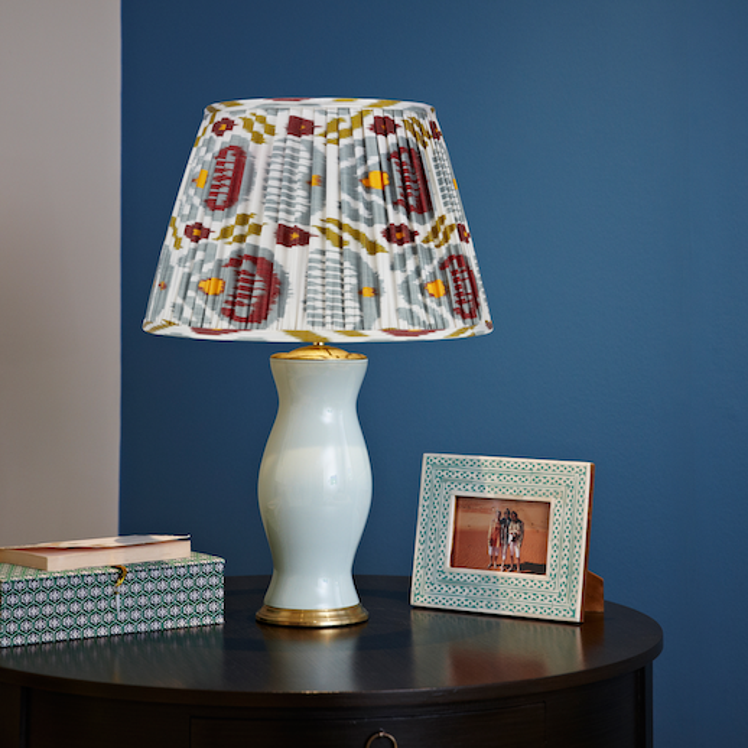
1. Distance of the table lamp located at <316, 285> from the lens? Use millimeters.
about 1472 millimeters
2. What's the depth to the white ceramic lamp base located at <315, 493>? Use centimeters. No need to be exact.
about 158 centimeters
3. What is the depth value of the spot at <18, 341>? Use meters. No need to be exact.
about 2.06 meters
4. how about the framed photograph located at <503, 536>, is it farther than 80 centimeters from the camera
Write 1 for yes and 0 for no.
1
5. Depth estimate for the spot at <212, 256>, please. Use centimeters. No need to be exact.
about 151 centimeters
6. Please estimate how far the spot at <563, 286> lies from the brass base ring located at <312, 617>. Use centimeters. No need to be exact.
about 73 centimeters
